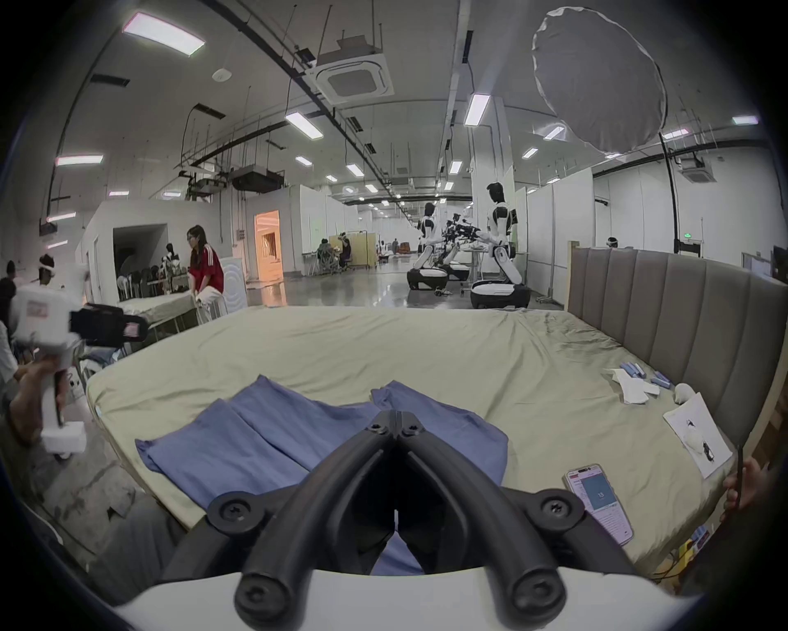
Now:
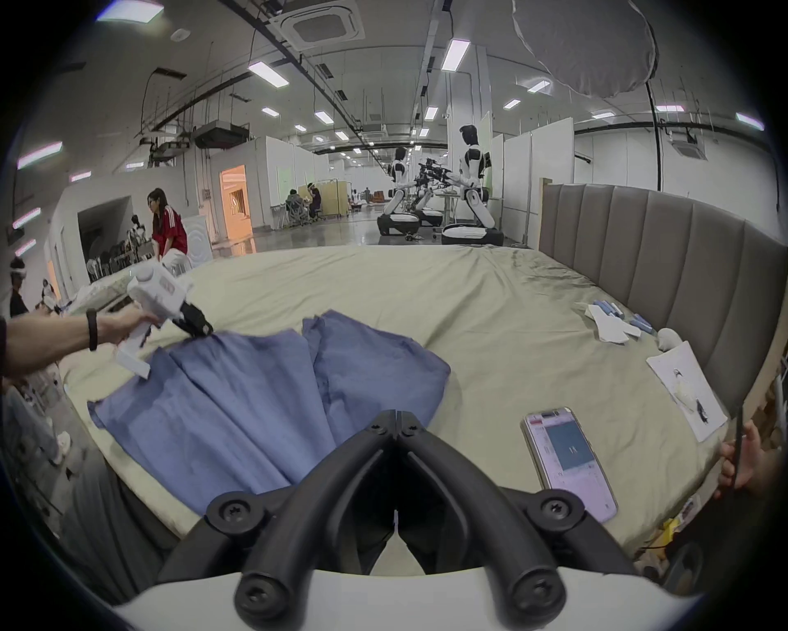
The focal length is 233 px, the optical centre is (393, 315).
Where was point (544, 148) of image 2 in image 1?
[566, 202]
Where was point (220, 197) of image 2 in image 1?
[254, 239]
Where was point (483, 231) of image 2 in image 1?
[511, 287]
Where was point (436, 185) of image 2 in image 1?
[462, 240]
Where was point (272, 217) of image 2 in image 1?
[303, 264]
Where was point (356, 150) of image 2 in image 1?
[384, 203]
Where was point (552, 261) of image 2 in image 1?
[581, 324]
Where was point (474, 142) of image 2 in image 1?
[501, 199]
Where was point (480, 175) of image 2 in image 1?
[507, 232]
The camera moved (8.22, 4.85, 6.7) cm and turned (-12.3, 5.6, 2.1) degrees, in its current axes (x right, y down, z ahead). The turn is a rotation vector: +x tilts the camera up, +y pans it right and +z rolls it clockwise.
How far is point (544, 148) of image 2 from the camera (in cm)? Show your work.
Same point in image 1: (566, 202)
Lens distortion: too large to triangulate
Estimated depth ≈ 204.4 cm
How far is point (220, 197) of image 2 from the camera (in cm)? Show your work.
Same point in image 1: (254, 239)
Lens distortion: too large to triangulate
Estimated depth ≈ 566.9 cm
